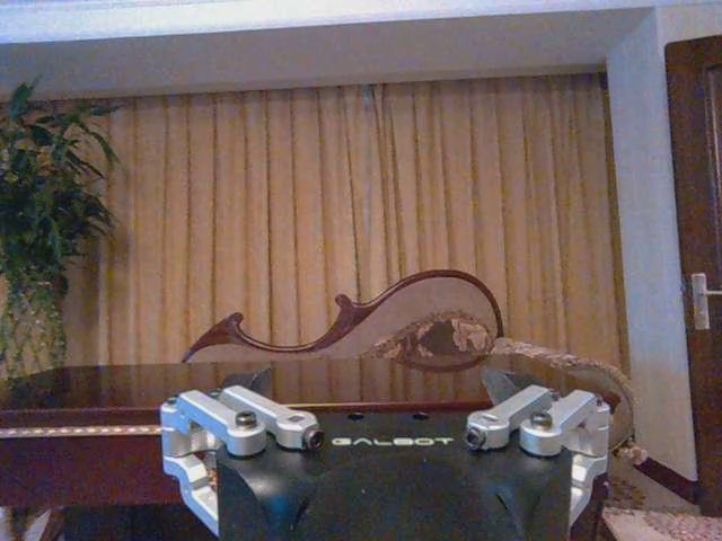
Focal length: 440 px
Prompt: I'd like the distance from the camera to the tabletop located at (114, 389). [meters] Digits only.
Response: 0.83

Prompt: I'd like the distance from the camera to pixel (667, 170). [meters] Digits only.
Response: 1.97

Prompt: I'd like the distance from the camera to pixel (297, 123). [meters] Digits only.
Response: 2.87

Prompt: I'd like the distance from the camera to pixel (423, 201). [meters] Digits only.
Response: 2.84

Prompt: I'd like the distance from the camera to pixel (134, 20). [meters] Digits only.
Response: 2.12

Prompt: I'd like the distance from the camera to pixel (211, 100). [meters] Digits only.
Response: 2.91

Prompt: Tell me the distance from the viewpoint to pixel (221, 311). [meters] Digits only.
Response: 2.82

